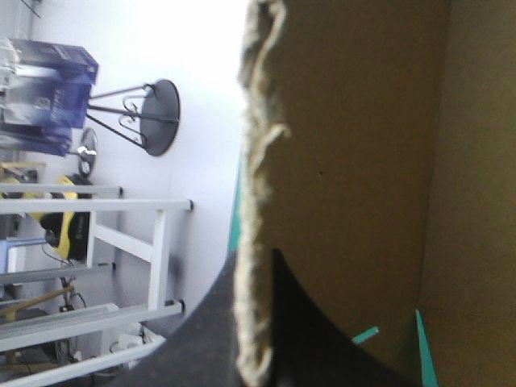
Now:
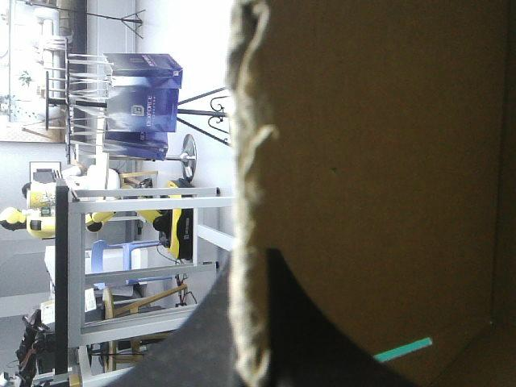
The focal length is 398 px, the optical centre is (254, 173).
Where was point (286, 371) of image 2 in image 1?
on the gripper
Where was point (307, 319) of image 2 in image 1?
on the gripper
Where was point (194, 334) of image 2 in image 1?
on the gripper
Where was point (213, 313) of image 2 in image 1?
on the gripper
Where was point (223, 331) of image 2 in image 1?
on the gripper
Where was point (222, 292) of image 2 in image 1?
on the gripper
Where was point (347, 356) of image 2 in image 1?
on the gripper
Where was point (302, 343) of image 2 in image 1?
on the gripper
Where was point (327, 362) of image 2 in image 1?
on the gripper
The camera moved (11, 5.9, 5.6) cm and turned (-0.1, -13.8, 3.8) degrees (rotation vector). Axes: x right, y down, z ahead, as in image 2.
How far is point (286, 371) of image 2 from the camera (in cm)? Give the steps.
Match in image 1: it moves with the camera, so can't triangulate
Depth ≈ 6.2 cm
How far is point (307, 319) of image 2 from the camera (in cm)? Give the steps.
Match in image 1: it moves with the camera, so can't triangulate
Depth ≈ 7.9 cm
